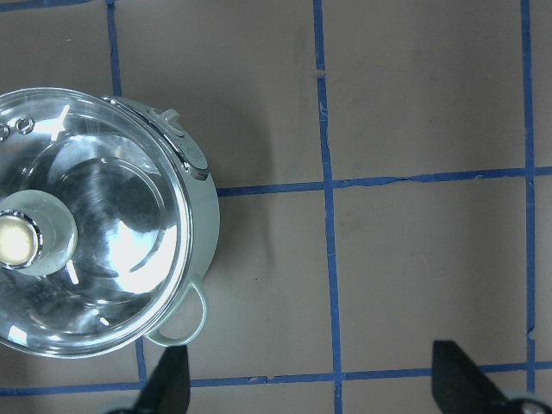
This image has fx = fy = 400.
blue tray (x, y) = Not in frame
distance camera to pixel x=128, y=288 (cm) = 41
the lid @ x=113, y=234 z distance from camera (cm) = 43
